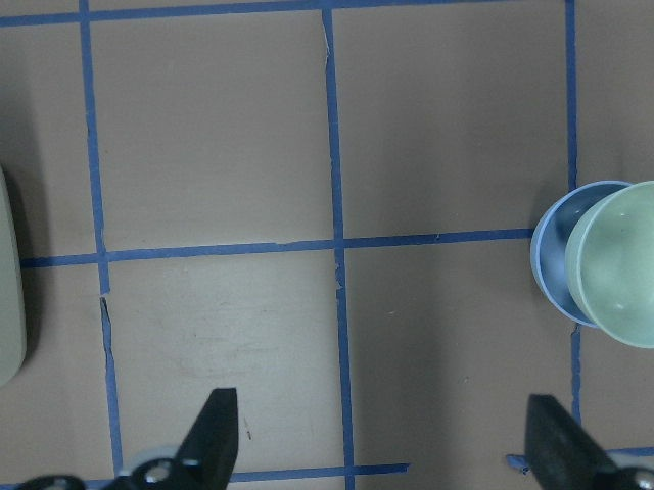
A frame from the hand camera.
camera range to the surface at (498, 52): 471 mm
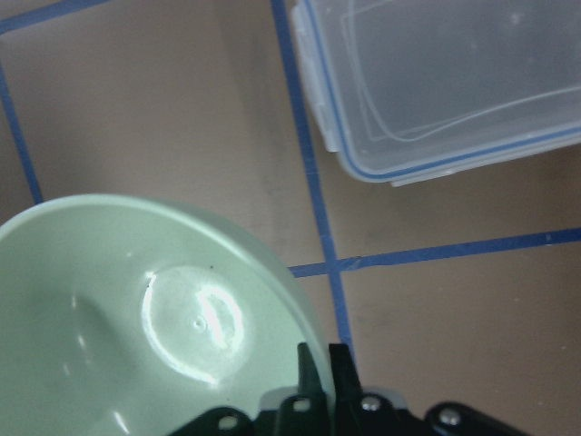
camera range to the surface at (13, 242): 170 mm
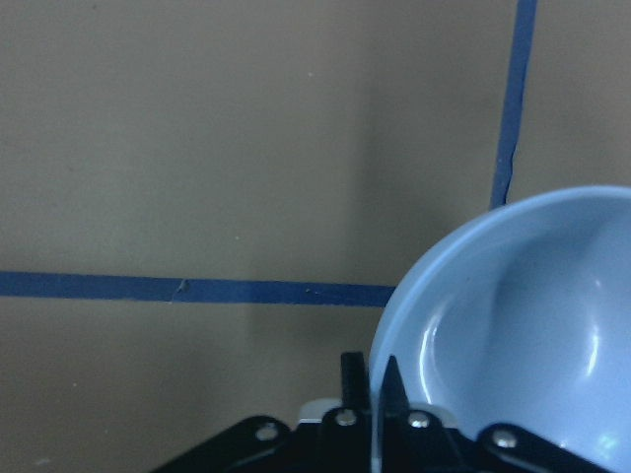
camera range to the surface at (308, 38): 201 mm
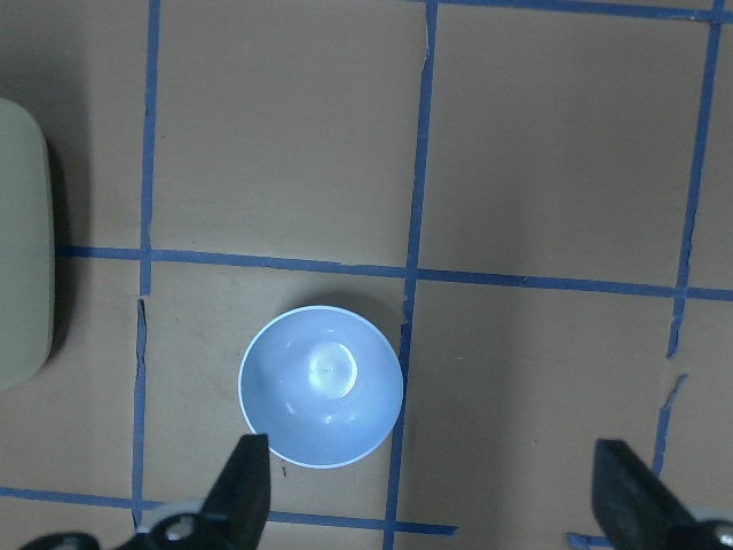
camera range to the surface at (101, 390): 495 mm
